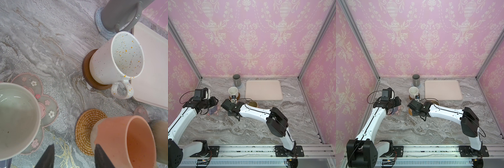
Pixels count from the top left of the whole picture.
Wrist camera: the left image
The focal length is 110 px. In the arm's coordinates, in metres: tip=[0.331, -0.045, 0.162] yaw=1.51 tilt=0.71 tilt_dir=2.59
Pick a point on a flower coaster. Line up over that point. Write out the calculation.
Flower coaster: at (46, 108)
Going straight down, the gripper lands at: (47, 125)
Offset right in the picture ≈ -0.004 m
Offset up in the picture ≈ 0.035 m
Picture right, in the arm's axes = (cos(yaw), sin(yaw)) = (cos(1.51), sin(1.51)) = (0.061, 0.998)
Picture up, in the arm's axes = (-sin(yaw), cos(yaw)) = (-0.998, 0.061)
Move = offset right × picture right + offset up × picture up = -0.004 × (0.061, 0.998) + 0.035 × (-0.998, 0.061) = (-0.035, -0.002) m
Target = tip + move = (0.331, -0.045) + (-0.035, -0.002) = (0.296, -0.047) m
Distance to move = √((-0.035)² + (-0.002)²) = 0.035 m
Lined up to begin with (within 0.02 m)? 0.035 ≥ 0.02, so no
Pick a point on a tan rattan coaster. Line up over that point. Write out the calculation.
Tan rattan coaster: at (86, 127)
Going straight down, the gripper lands at: (47, 125)
Offset right in the picture ≈ 0.095 m
Offset up in the picture ≈ -0.011 m
Picture right, in the arm's axes = (cos(yaw), sin(yaw)) = (cos(1.51), sin(1.51)) = (0.061, 0.998)
Picture up, in the arm's axes = (-sin(yaw), cos(yaw)) = (-0.998, 0.061)
Move = offset right × picture right + offset up × picture up = 0.095 × (0.061, 0.998) + (-0.011) × (-0.998, 0.061) = (0.017, 0.094) m
Target = tip + move = (0.331, -0.045) + (0.017, 0.094) = (0.348, 0.049) m
Distance to move = √(0.017² + 0.094²) = 0.096 m
Lined up to begin with (within 0.02 m)? 0.096 ≥ 0.02, so no
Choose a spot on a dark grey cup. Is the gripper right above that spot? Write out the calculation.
Dark grey cup: at (120, 12)
Going straight down, the gripper lands at: (47, 125)
Offset right in the picture ≈ 0.165 m
Offset up in the picture ≈ 0.259 m
Picture right, in the arm's axes = (cos(yaw), sin(yaw)) = (cos(1.51), sin(1.51)) = (0.061, 0.998)
Picture up, in the arm's axes = (-sin(yaw), cos(yaw)) = (-0.998, 0.061)
Move = offset right × picture right + offset up × picture up = 0.165 × (0.061, 0.998) + 0.259 × (-0.998, 0.061) = (-0.248, 0.180) m
Target = tip + move = (0.331, -0.045) + (-0.248, 0.180) = (0.083, 0.135) m
Distance to move = √((-0.248)² + 0.180²) = 0.306 m
Lined up (within 0.02 m)? 0.306 ≥ 0.02, so no
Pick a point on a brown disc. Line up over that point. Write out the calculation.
Brown disc: at (88, 74)
Going straight down, the gripper lands at: (47, 125)
Offset right in the picture ≈ 0.097 m
Offset up in the picture ≈ 0.115 m
Picture right, in the arm's axes = (cos(yaw), sin(yaw)) = (cos(1.51), sin(1.51)) = (0.061, 0.998)
Picture up, in the arm's axes = (-sin(yaw), cos(yaw)) = (-0.998, 0.061)
Move = offset right × picture right + offset up × picture up = 0.097 × (0.061, 0.998) + 0.115 × (-0.998, 0.061) = (-0.109, 0.104) m
Target = tip + move = (0.331, -0.045) + (-0.109, 0.104) = (0.222, 0.059) m
Distance to move = √((-0.109)² + 0.104²) = 0.151 m
Lined up to begin with (within 0.02 m)? 0.151 ≥ 0.02, so no
